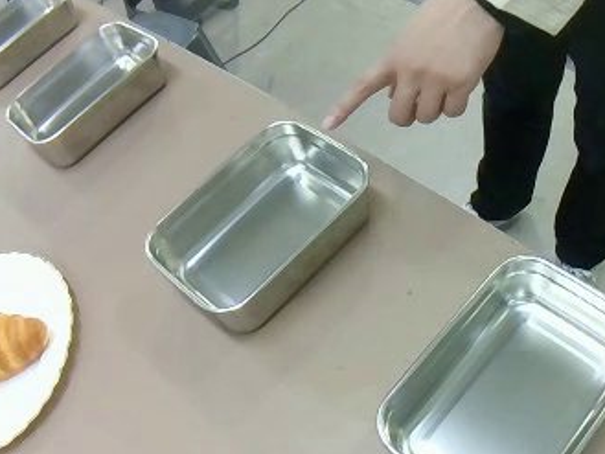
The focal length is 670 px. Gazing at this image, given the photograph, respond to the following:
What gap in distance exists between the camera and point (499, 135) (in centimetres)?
136.4

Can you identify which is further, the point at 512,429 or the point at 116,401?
the point at 116,401

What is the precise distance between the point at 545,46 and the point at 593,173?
0.836 feet

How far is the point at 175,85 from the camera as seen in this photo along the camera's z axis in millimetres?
776

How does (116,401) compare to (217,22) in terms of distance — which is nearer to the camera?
(116,401)

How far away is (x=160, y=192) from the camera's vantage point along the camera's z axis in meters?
0.679

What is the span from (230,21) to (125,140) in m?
1.819

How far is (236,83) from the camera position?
74.9cm

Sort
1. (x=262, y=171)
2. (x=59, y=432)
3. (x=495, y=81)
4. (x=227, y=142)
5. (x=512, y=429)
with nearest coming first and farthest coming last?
(x=512, y=429) → (x=59, y=432) → (x=262, y=171) → (x=227, y=142) → (x=495, y=81)

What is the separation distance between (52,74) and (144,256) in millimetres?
311

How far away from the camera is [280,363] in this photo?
534mm

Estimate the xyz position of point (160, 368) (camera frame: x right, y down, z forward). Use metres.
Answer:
(-0.124, 0.119, 0.557)

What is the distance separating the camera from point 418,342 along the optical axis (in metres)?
0.515

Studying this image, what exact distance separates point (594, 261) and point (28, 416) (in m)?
1.251

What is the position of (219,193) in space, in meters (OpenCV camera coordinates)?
(-0.077, -0.031, 0.611)

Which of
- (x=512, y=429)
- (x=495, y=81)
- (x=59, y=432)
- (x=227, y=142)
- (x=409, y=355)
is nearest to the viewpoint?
(x=512, y=429)

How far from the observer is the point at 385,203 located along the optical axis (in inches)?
23.72

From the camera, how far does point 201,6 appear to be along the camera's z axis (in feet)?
8.096

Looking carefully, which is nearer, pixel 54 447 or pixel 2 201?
pixel 54 447

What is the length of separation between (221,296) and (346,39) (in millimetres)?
1780

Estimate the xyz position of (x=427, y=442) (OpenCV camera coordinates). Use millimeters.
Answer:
(90, 158, 466)

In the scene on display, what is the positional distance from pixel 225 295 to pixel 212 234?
66 mm

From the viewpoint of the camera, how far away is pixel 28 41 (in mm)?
875
